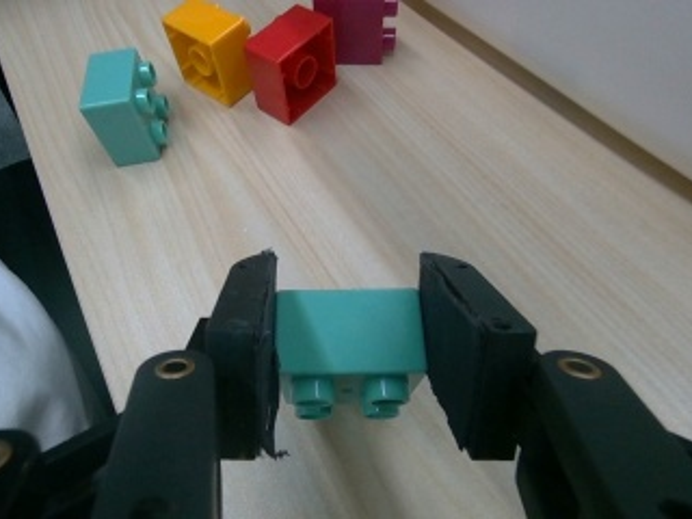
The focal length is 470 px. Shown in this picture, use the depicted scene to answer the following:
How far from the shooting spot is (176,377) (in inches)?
2.52

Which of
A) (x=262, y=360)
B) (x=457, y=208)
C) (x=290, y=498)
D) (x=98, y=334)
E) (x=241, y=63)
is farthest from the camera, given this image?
(x=241, y=63)

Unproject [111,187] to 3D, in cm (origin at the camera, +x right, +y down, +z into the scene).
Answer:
(-9.5, -2.9, 18.1)

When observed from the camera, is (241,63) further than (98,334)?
Yes

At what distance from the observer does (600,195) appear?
172 millimetres

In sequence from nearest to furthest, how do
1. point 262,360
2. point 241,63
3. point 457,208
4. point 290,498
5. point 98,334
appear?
point 262,360 < point 290,498 < point 98,334 < point 457,208 < point 241,63

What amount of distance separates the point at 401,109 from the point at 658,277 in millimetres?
110

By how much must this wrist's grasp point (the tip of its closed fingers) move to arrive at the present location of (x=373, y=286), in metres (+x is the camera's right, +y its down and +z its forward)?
(0.009, 0.002, 0.044)

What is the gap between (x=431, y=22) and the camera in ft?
0.74

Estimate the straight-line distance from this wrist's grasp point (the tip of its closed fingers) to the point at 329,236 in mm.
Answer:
56

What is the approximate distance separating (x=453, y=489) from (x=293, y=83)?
0.15m

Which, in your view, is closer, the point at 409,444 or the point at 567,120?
the point at 409,444

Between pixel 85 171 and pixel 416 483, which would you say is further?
pixel 85 171

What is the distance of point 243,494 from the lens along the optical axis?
0.12 meters

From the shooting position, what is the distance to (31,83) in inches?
8.52

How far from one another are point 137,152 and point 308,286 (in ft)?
0.30

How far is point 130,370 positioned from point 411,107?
0.15 metres

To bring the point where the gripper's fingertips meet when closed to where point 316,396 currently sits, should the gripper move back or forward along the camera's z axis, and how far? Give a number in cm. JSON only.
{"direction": "back", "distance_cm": 2.4}

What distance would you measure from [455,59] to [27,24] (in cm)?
22.8

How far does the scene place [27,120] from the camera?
204 millimetres

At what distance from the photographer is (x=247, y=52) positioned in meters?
0.17

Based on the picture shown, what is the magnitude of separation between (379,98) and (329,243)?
75 mm

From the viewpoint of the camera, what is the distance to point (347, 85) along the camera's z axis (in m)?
0.21

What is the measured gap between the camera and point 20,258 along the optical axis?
0.24 metres

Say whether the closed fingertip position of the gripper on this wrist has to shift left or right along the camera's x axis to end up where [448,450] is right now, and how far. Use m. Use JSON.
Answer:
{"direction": "right", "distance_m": 0.028}

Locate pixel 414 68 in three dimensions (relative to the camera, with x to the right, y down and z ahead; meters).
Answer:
(0.029, -0.084, 0.210)

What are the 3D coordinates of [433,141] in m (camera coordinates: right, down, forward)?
(0.034, -0.046, 0.187)
